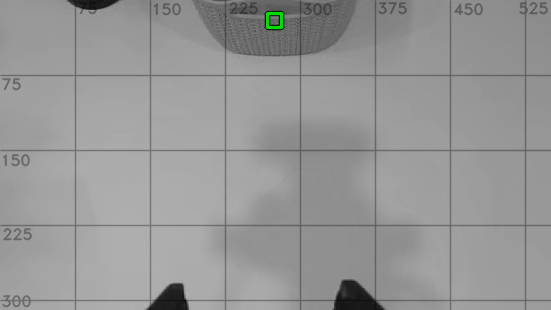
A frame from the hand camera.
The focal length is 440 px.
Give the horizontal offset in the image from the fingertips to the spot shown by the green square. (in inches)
right by 0.8 inches

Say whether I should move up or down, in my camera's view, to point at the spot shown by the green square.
up

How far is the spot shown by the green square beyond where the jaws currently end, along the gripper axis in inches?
12.0 inches

